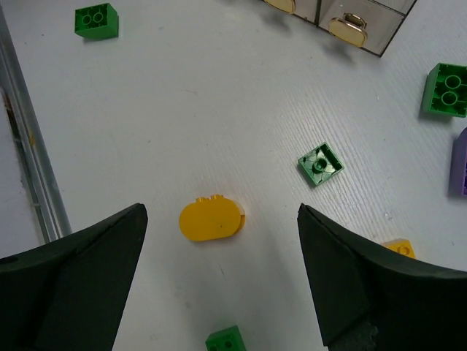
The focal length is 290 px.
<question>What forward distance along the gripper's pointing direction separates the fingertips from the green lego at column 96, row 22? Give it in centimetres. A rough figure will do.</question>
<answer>The green lego at column 96, row 22: 29 cm.</answer>
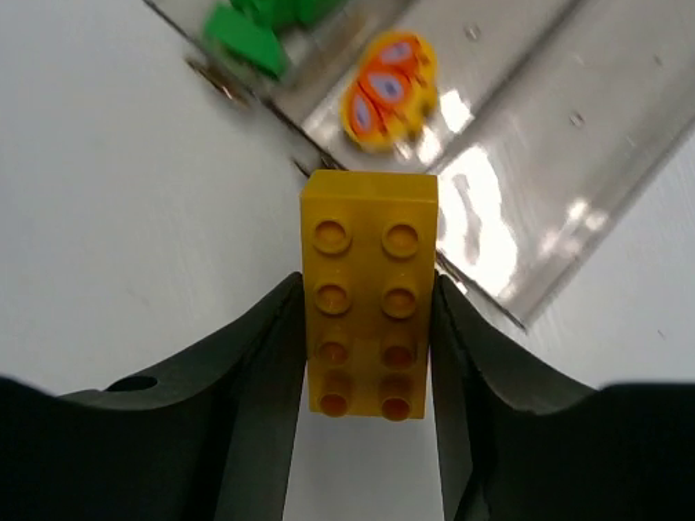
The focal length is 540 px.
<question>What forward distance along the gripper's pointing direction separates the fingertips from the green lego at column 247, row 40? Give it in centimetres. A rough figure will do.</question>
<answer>The green lego at column 247, row 40: 17 cm.</answer>
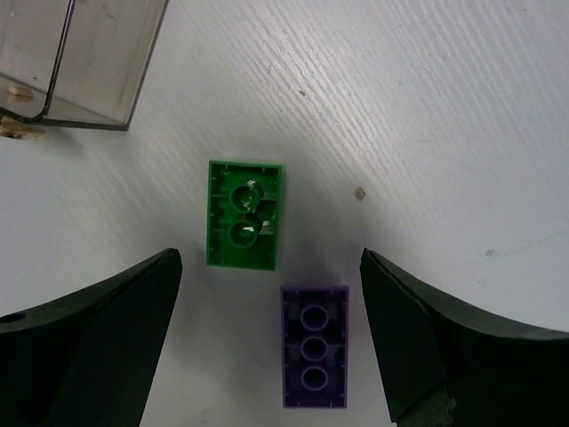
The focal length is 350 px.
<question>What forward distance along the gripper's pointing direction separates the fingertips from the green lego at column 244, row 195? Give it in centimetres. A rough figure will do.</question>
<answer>The green lego at column 244, row 195: 3 cm.</answer>
